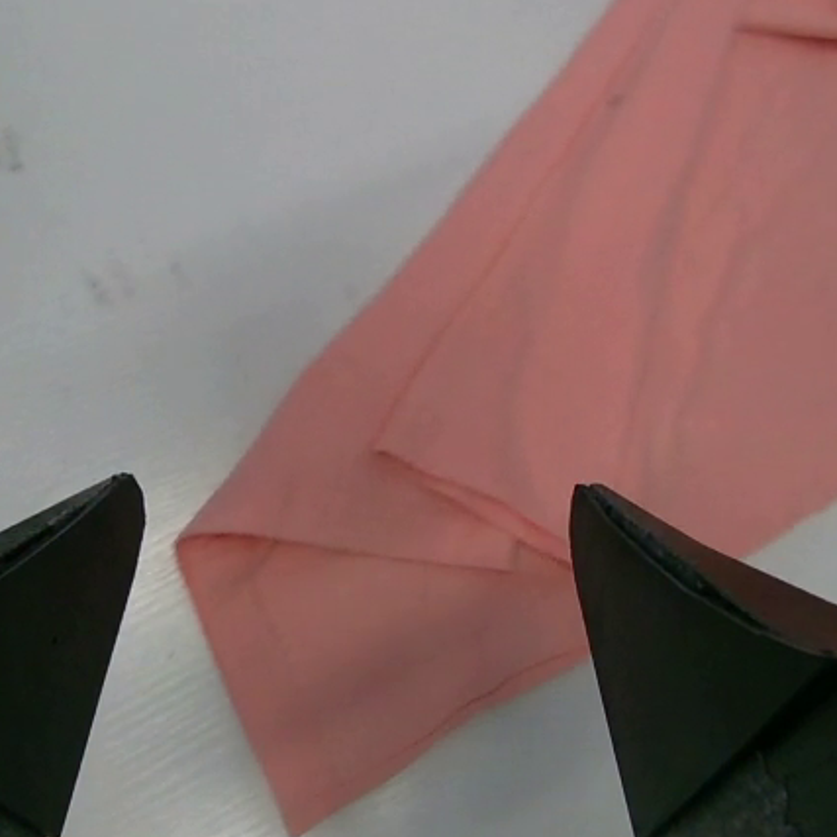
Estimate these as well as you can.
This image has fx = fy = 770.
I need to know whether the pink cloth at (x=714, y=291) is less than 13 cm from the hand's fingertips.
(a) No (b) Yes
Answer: a
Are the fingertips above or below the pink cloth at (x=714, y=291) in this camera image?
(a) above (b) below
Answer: b
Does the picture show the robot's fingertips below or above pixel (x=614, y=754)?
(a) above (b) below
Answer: a
